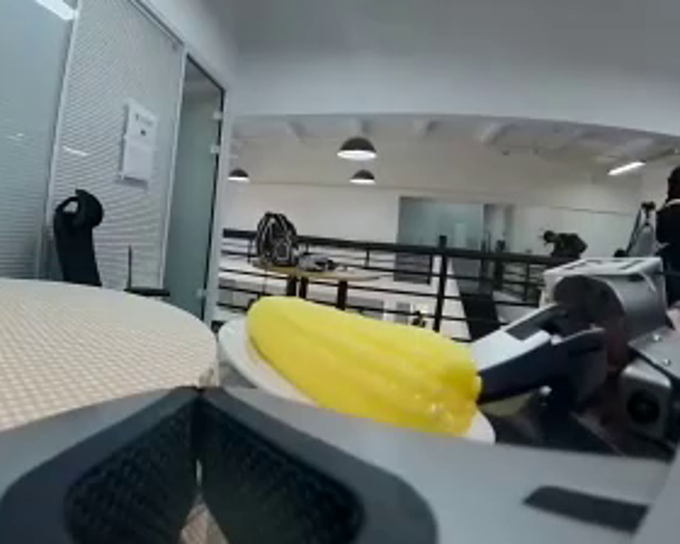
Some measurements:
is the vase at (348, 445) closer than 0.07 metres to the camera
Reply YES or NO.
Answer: This image doesn't seem to have a vase in it.
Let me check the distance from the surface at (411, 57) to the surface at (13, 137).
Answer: About 3.22 metres apart.
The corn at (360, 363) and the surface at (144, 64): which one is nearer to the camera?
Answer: The corn at (360, 363), it seems.
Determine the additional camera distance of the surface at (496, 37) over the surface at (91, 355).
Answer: The gap is 2.47 metres.
